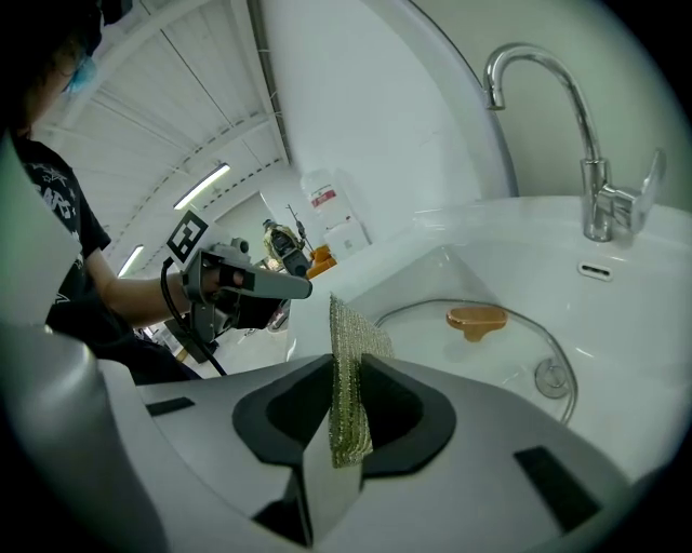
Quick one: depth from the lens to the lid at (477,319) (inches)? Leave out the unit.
6.2

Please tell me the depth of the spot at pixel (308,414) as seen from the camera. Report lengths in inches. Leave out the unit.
3.0

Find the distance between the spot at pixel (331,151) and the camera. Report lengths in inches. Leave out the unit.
40.4

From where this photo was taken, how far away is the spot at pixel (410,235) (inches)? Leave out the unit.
19.9

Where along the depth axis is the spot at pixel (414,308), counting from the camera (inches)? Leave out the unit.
12.8

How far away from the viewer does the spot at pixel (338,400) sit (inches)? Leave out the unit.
3.8

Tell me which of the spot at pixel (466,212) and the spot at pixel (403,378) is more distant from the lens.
spot at pixel (466,212)

